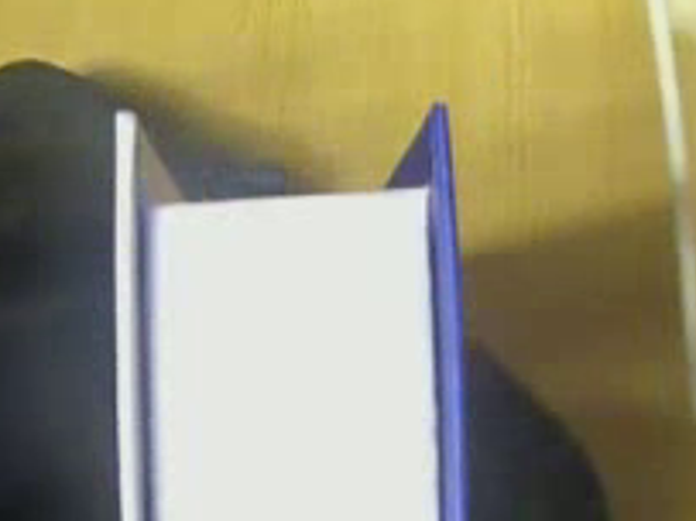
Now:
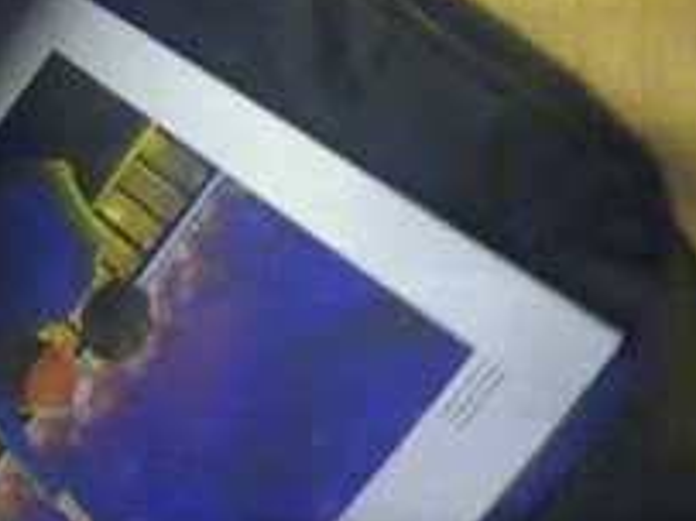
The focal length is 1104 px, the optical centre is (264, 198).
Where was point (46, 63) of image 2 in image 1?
hidden
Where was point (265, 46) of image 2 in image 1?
hidden
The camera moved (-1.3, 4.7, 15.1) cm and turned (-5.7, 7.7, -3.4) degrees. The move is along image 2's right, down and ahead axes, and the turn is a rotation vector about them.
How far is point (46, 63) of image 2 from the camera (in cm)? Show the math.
In image 1: hidden, so can't triangulate
Depth ≈ 29.9 cm
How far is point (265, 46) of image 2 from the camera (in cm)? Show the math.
In image 1: hidden, so can't triangulate
Depth ≈ 27.5 cm
